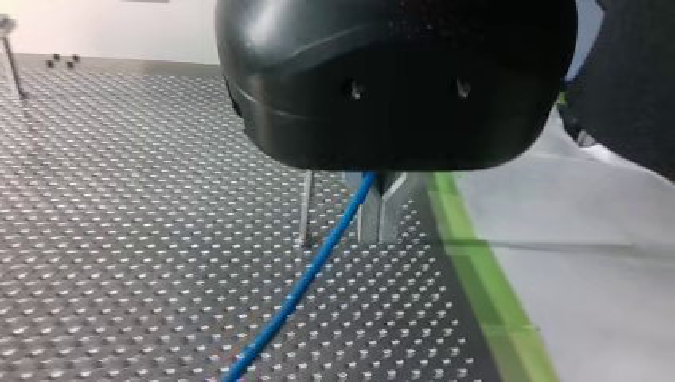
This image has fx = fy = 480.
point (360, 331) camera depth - 0.417 metres
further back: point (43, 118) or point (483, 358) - Point (43, 118)
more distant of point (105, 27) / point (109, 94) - Point (105, 27)
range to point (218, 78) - 0.799 metres
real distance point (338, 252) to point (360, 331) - 0.101 metres
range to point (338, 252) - 0.495 metres
